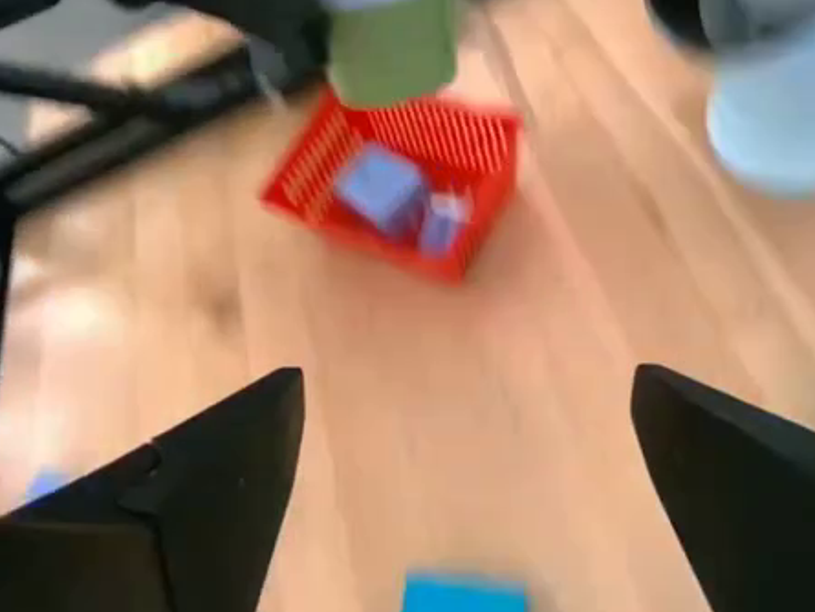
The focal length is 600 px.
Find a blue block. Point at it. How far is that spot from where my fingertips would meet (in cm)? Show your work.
Where the fingertips would meet: pixel (476, 392), depth ~ 10.9 cm
Blue block: pixel (447, 600), depth ~ 29.4 cm
Ahead = object depth - fingertip depth = 29.4 - 10.9 = 18.5 cm
Right of the fingertips ~ 0.4 cm
Down from the fingertips ~ 13.5 cm
Straight-line distance = sqrt(ahead**2 + right**2 + down**2) = sqrt(18.5**2 + 0.4**2 + 13.5**2) = 22.9 cm
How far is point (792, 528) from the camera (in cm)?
6.7
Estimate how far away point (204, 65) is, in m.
0.561
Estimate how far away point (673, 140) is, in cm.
38.3
